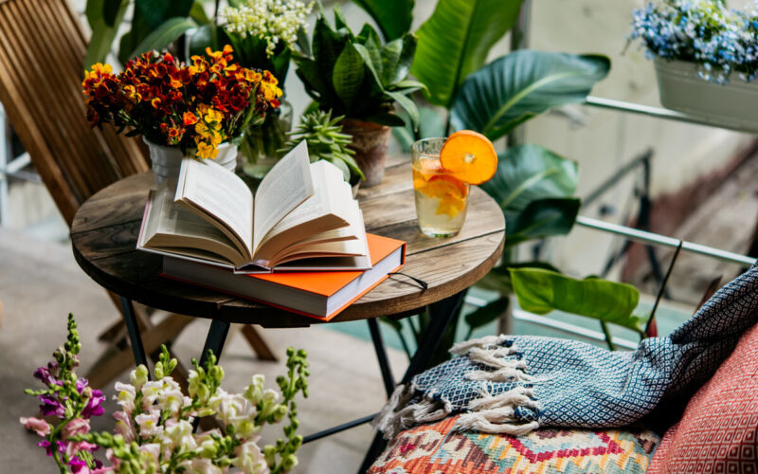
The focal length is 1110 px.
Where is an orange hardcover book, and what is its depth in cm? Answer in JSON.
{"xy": [298, 284], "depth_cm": 114.5}
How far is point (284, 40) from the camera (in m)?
1.403
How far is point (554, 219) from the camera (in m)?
1.623
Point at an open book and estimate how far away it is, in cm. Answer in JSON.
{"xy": [261, 221], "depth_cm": 119.5}
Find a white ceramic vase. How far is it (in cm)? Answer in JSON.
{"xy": [174, 159], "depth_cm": 128.9}
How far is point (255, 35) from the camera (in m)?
1.394
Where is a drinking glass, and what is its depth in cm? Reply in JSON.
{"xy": [437, 191], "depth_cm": 129.5}
